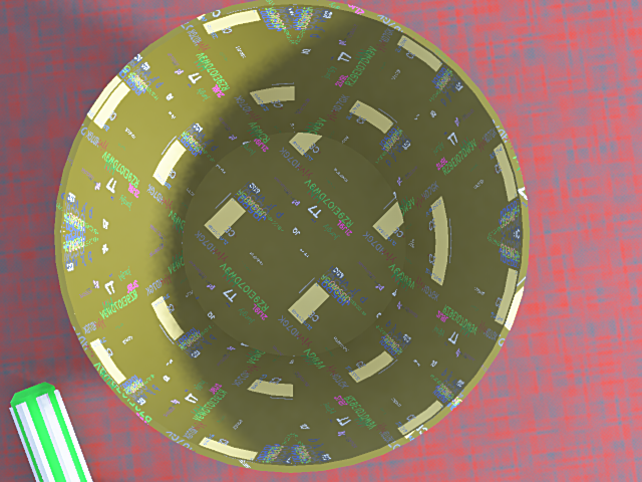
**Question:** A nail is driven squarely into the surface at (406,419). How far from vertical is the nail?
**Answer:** Approx. 76°.

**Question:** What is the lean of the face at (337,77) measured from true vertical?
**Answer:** Approx. 23°.

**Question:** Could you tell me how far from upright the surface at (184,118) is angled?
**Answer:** Approx. 24°.

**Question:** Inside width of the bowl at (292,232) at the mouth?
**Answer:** Approx. 0.165 m.

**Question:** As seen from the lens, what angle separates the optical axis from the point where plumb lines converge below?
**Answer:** Approx. 3°.

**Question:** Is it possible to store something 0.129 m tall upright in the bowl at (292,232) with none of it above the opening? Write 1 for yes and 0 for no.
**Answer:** 0

